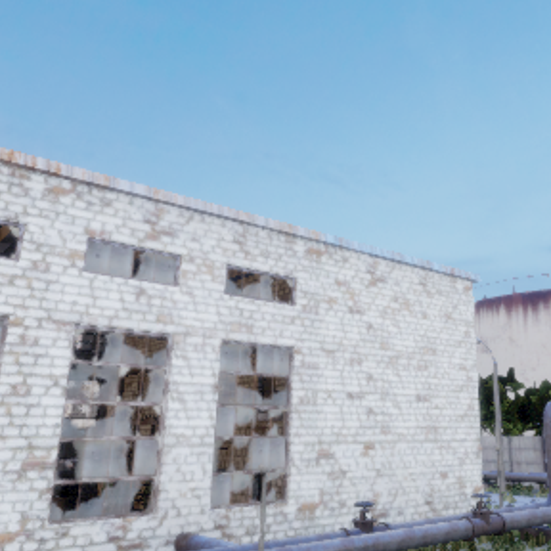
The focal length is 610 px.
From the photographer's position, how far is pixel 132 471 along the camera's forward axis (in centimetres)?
2607

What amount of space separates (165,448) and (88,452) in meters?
39.3

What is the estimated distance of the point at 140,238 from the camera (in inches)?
776

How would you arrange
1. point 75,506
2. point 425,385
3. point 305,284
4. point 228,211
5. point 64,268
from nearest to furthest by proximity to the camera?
point 64,268
point 228,211
point 305,284
point 425,385
point 75,506

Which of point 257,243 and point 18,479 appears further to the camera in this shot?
point 257,243

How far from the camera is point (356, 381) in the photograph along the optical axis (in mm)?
23429

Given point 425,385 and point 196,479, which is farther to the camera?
point 425,385

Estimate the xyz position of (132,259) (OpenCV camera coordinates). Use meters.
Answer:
(-5.40, -0.67, 25.56)

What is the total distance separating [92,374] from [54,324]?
18690mm

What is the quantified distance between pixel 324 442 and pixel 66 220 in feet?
37.0

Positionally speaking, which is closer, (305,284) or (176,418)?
(176,418)

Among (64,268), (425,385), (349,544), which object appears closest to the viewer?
(349,544)

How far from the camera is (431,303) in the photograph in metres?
26.6

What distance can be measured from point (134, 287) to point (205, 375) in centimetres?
351

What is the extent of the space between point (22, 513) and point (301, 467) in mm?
8511

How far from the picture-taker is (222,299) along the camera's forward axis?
20895mm

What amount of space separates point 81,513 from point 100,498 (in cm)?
425

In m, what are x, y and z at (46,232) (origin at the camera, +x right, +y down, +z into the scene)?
(-6.13, -1.22, 18.25)

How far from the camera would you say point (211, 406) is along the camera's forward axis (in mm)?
19984

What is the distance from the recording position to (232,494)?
2533 centimetres

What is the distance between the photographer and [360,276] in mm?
24533

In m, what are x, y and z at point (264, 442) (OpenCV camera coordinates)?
(-0.21, 6.37, 24.06)

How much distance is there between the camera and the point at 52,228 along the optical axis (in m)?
18.4
